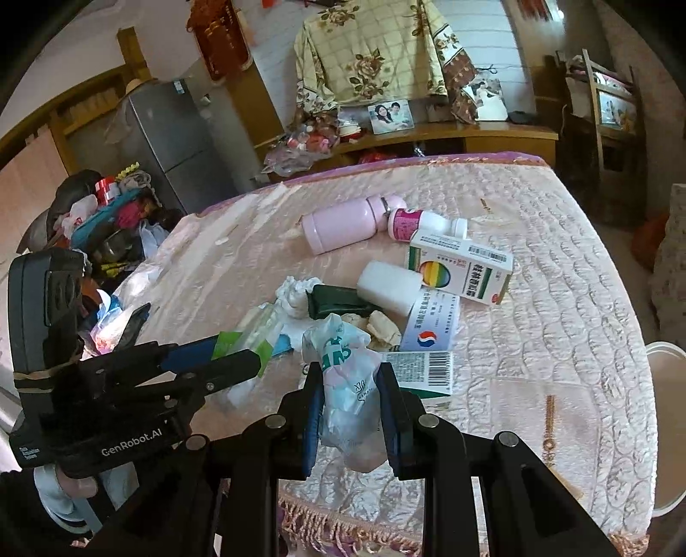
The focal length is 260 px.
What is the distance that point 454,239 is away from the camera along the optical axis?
0.746ft

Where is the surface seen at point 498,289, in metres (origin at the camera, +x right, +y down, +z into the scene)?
(0.142, -0.013, 0.213)

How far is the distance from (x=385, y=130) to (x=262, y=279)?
1.29 m

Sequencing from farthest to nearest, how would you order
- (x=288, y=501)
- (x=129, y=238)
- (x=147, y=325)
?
1. (x=129, y=238)
2. (x=147, y=325)
3. (x=288, y=501)

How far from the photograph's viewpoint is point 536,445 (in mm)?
136

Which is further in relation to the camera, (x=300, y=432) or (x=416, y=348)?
(x=416, y=348)

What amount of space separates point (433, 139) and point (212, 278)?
1.26 metres

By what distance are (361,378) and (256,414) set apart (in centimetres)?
17.1

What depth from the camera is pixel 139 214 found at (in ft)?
3.59

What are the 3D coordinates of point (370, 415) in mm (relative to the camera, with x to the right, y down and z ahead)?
(12, 50, 110)

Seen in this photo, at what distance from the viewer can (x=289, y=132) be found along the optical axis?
1391mm

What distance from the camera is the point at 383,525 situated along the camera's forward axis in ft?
0.45

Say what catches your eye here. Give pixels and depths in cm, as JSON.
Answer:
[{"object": "crumpled plastic bag", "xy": [345, 377], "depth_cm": 11.6}]

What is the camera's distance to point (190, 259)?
0.59m

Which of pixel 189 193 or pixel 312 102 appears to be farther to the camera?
pixel 189 193

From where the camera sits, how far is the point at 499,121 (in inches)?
40.30

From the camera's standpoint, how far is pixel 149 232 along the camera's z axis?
1181mm

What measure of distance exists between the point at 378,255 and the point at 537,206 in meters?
0.29
